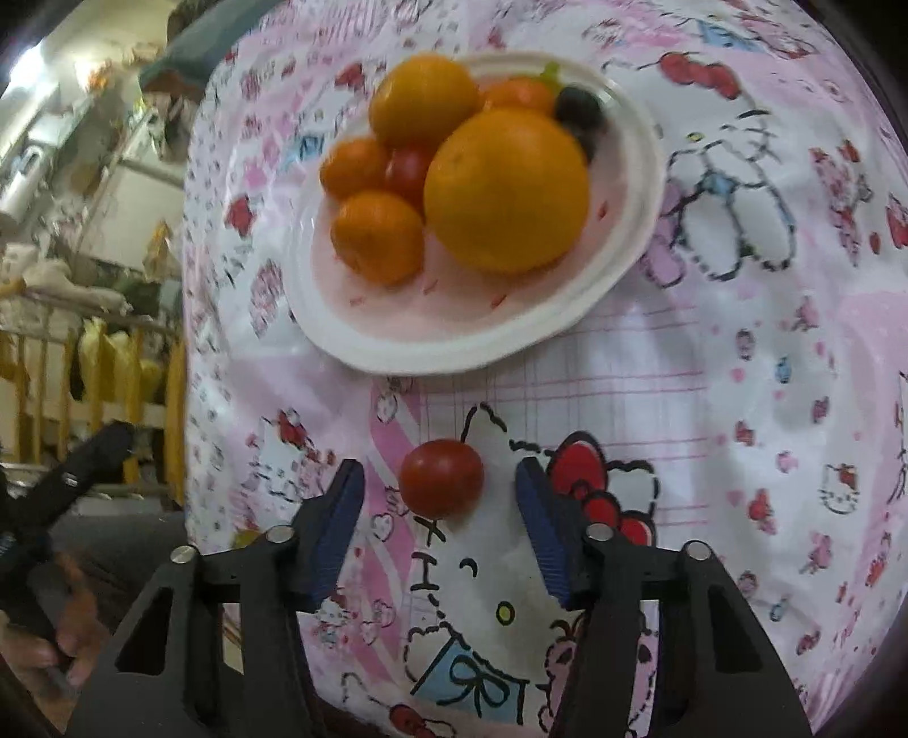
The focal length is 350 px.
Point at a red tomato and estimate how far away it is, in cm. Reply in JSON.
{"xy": [442, 472], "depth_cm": 12.2}
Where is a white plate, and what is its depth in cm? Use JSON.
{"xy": [455, 318], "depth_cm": 14.5}
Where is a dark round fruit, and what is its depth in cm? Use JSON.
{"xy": [578, 108], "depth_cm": 10.9}
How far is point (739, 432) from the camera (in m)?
0.08
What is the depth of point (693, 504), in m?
0.09
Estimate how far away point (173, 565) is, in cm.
5.6
